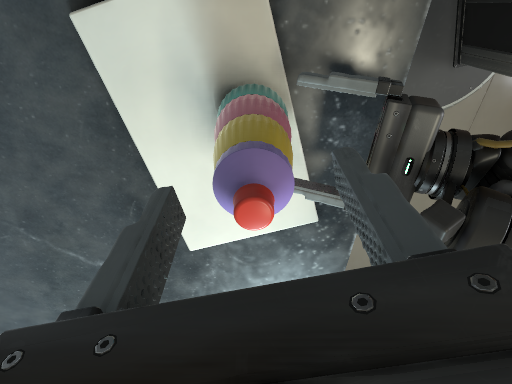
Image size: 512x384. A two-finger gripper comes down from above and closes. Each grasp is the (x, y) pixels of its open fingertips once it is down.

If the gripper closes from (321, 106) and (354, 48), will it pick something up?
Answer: Yes

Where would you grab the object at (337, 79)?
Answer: [[339, 100], [345, 60]]

